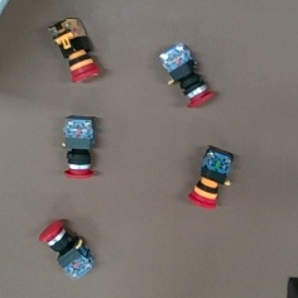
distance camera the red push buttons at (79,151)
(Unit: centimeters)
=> 64.2 cm
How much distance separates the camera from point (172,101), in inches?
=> 24.9 in
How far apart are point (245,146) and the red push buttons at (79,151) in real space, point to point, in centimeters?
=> 21.8 cm
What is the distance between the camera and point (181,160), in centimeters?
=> 65.1 cm
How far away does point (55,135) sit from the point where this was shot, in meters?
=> 0.657 m
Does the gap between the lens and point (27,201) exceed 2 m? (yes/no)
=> No
